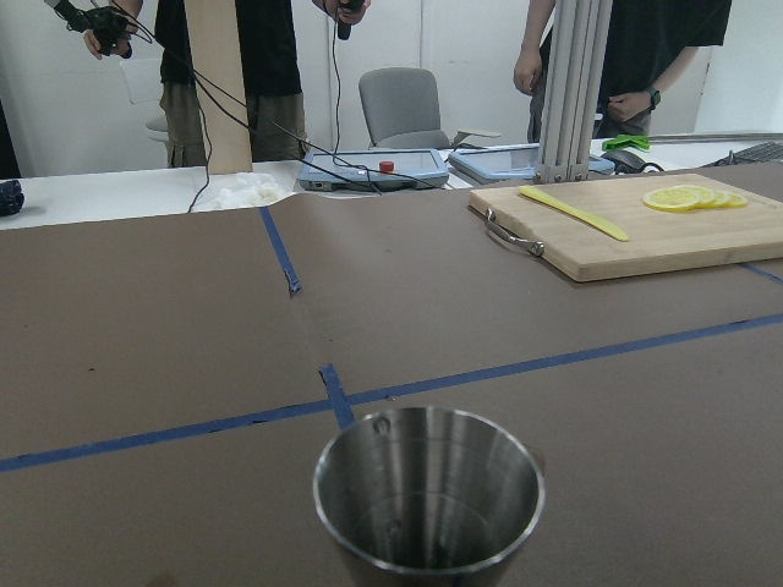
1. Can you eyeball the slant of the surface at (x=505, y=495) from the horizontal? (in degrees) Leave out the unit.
76
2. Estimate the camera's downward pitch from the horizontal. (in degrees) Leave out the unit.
26
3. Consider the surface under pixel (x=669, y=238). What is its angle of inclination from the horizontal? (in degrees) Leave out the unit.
0
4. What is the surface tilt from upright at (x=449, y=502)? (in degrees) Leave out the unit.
17
